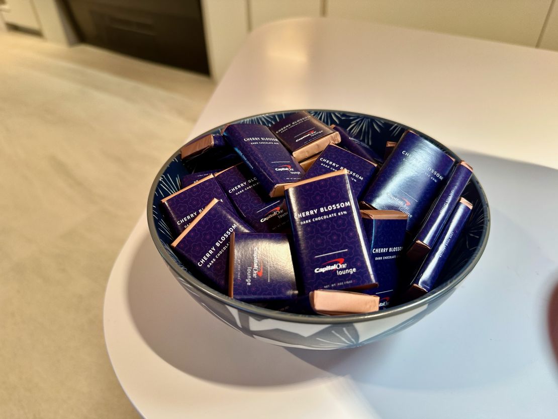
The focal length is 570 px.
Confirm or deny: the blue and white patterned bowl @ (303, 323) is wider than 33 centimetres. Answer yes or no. No
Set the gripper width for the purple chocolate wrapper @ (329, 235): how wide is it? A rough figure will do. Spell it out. Four centimetres
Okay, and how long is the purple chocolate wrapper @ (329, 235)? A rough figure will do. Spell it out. Six centimetres
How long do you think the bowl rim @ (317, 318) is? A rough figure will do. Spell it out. Fifteen centimetres
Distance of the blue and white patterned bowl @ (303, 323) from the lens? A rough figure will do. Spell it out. Twenty-five centimetres
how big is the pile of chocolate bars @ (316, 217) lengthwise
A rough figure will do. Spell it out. Seventeen centimetres
